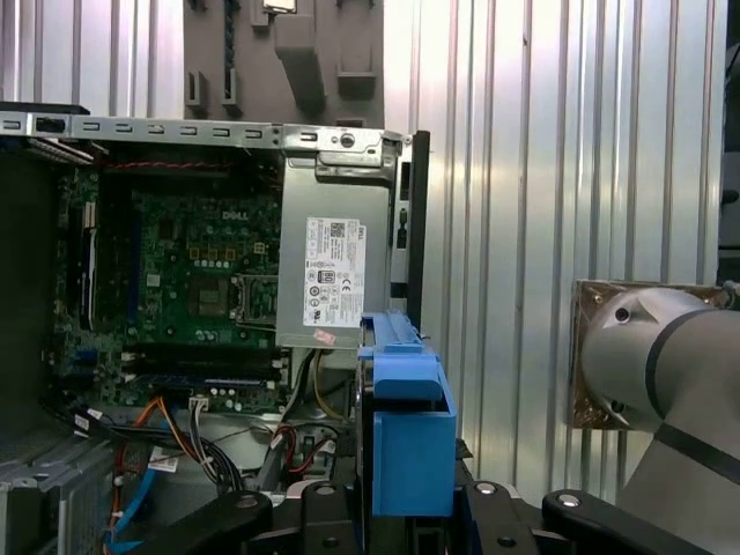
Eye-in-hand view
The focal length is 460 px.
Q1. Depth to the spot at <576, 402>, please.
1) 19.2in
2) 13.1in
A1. 1)

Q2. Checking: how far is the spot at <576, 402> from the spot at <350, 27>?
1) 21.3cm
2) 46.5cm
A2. 2)

